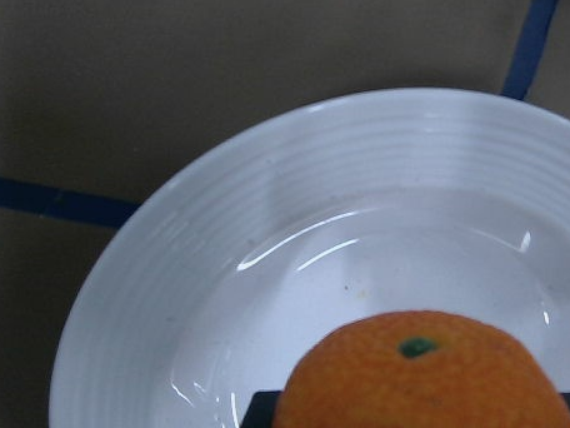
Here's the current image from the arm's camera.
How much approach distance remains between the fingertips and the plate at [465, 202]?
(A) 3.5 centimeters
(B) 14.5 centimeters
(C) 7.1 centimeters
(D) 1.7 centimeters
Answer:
A
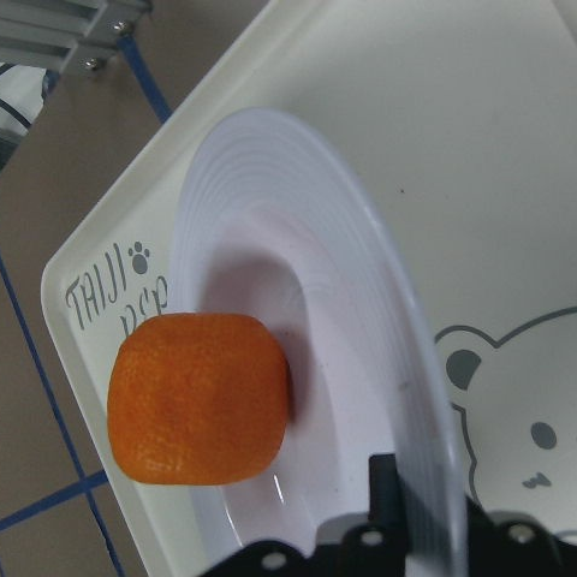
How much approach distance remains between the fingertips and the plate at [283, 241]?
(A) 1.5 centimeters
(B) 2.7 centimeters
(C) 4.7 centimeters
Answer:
C
